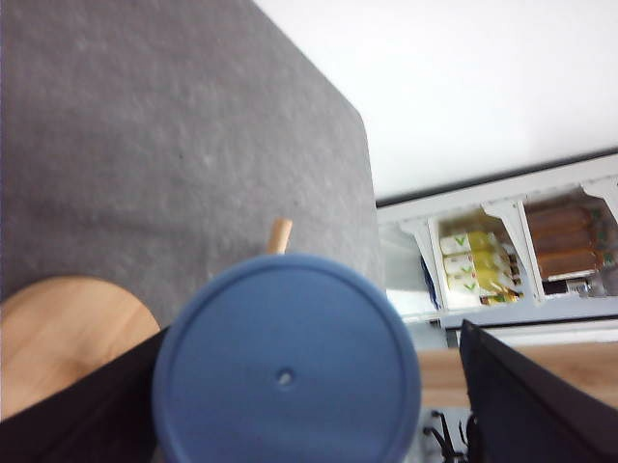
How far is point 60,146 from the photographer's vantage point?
12.75 inches

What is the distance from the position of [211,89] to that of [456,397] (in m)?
0.44

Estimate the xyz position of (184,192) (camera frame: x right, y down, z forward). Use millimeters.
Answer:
(-135, -38, 433)

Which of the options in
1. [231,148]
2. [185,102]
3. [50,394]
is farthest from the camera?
[231,148]

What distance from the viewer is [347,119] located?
0.91 meters

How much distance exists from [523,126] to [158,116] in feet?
3.39

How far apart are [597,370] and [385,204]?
64.89 inches

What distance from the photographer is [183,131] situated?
1.471ft

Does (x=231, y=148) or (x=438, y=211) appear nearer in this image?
(x=231, y=148)

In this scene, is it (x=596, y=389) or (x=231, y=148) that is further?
(x=231, y=148)

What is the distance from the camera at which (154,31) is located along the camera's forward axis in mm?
440

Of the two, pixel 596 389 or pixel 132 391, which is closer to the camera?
pixel 132 391

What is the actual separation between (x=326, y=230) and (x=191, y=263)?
1.058ft

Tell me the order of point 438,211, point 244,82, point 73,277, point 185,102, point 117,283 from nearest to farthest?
point 73,277, point 117,283, point 185,102, point 244,82, point 438,211

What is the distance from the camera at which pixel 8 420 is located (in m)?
0.08

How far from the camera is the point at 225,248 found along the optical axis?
1.548ft

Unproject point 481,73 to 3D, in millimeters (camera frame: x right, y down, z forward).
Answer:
(324, -320, 896)

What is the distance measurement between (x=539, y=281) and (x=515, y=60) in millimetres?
1000

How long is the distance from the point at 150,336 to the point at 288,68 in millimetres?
496

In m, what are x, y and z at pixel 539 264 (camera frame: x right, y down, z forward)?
(0.800, 0.125, 1.623)

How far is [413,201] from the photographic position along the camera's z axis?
1725 millimetres

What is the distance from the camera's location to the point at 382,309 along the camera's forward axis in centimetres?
9.5

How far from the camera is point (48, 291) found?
28.5 centimetres
